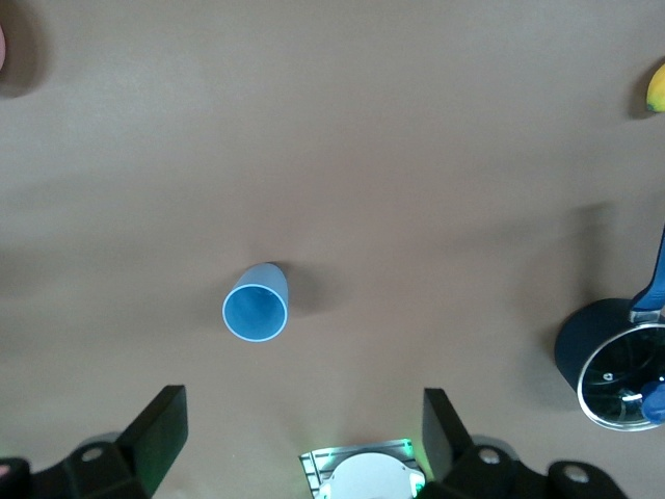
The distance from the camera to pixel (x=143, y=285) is 59.8 centimeters.
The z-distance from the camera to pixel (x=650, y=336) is 52.0 centimeters.
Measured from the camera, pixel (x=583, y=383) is 55.8 centimeters away.
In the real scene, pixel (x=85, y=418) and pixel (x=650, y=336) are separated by 87.8 centimeters, point to point.
